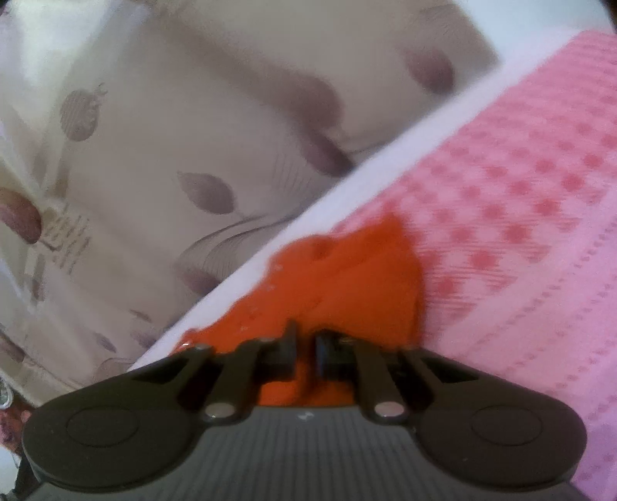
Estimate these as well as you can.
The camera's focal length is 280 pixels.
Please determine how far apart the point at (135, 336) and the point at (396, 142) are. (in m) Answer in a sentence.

The straight-line distance between the point at (135, 336) and the point at (396, 142) is 0.622 m.

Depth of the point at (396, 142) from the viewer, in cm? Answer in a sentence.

Measured from the camera, the point at (396, 142) is 30.1 cm away.

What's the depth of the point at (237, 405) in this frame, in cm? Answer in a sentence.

Seen from the camera, the point at (237, 405) lies at a depth of 5.5 cm.

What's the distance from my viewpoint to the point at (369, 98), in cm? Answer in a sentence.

The point at (369, 98) is at a depth of 27.8 cm.

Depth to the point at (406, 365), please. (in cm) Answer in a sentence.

The camera sees the point at (406, 365) at a depth of 7.6 cm.

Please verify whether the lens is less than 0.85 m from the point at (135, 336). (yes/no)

yes

